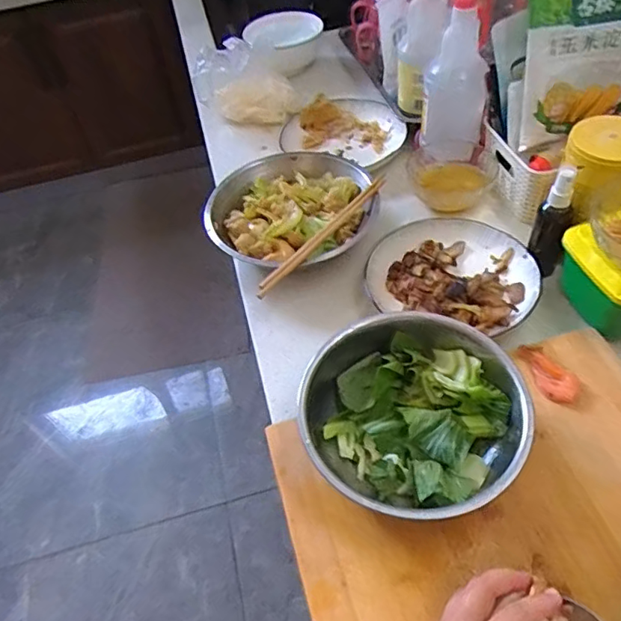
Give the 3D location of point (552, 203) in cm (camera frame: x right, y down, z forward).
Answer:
(26.7, -11.9, 58.9)

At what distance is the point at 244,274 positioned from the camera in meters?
0.71

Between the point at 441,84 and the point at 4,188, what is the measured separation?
6.182ft

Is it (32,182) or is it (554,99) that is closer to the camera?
(554,99)

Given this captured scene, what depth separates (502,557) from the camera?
445mm

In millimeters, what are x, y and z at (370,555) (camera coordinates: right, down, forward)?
(51, 209, 454)

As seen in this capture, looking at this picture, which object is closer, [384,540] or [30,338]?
[384,540]

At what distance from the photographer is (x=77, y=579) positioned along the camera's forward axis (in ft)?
3.97

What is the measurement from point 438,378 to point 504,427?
2.84 inches

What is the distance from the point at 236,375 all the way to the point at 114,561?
0.56m

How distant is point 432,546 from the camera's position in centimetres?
45.4

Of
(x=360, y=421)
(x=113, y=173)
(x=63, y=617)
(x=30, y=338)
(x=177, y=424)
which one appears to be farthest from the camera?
(x=113, y=173)

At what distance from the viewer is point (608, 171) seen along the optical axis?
560mm

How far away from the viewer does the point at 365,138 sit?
88.7 centimetres

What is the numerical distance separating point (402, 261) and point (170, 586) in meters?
0.95

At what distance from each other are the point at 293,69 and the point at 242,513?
3.259 ft

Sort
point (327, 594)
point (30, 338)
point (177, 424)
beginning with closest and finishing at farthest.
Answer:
point (327, 594) → point (177, 424) → point (30, 338)

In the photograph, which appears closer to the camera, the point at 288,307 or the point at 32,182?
the point at 288,307

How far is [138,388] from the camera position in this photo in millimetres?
1565

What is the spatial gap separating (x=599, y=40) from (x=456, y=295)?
0.34 m

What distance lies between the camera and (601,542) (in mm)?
440

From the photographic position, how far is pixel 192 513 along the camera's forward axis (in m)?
1.28

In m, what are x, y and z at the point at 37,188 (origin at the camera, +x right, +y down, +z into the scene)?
(-1.028, -0.461, 2.008)
